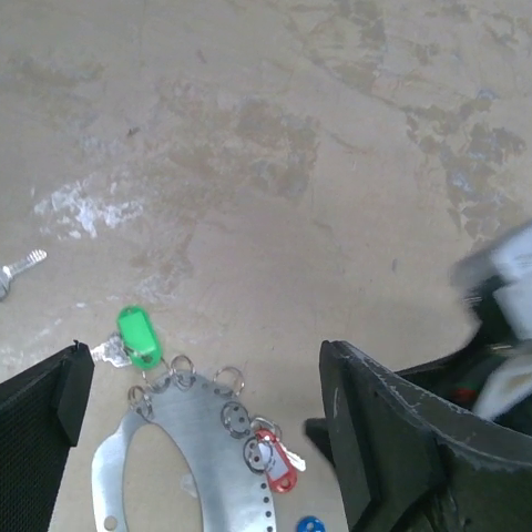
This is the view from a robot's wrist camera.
Please say whether the red-tagged key at (280,471) appears left or right of the green-headed key at (140,343) in the photo.

right

Pick the red-tagged key at (280,471) as your reference: is the silver key at (0,276) to the left or to the right in the frame?

left

In the image, should the red-tagged key at (280,471) move up or down to reach the green-headed key at (140,343)?

up

Tell me if the red-tagged key at (280,471) is up or down from the silver key at (0,276) in this photo.

down

